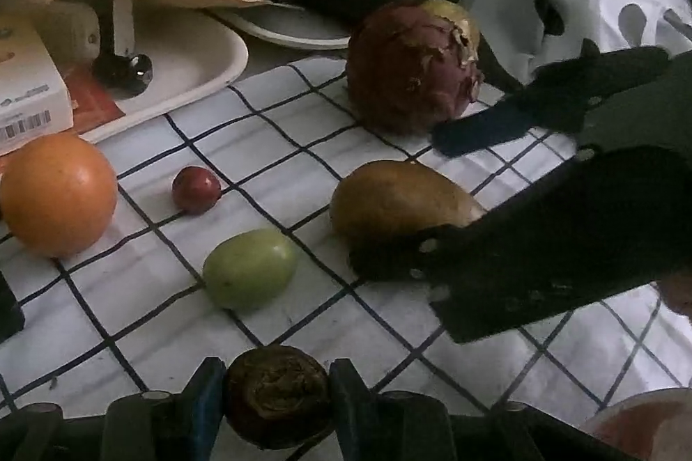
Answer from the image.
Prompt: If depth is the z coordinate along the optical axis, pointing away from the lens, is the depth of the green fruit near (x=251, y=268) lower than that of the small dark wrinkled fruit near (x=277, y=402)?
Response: No

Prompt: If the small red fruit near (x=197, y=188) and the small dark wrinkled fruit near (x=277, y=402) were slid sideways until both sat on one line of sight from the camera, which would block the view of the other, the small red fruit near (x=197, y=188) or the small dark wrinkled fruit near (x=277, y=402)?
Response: The small dark wrinkled fruit

